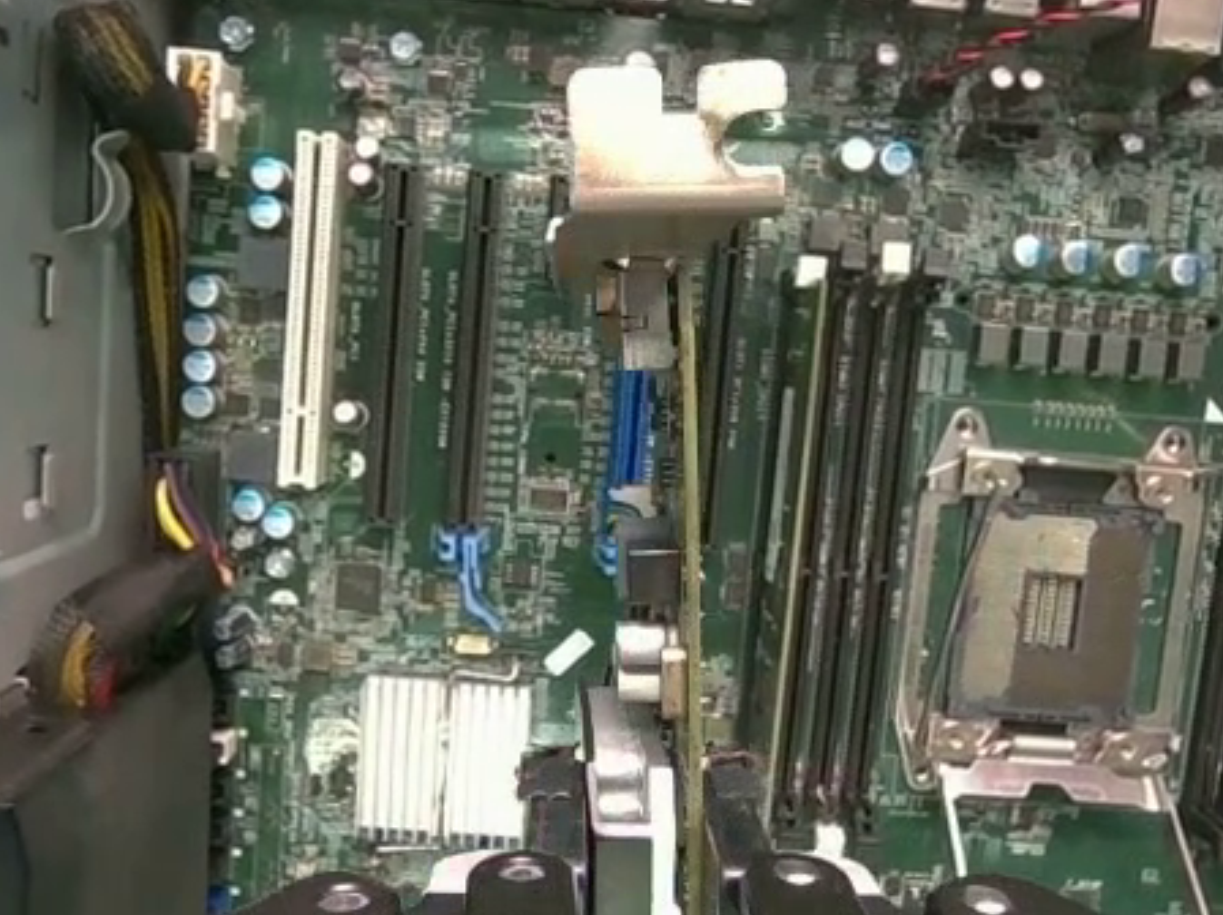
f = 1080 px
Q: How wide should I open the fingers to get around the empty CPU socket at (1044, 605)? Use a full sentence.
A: The breadth of the empty CPU socket at (1044, 605) is about 80 mm.
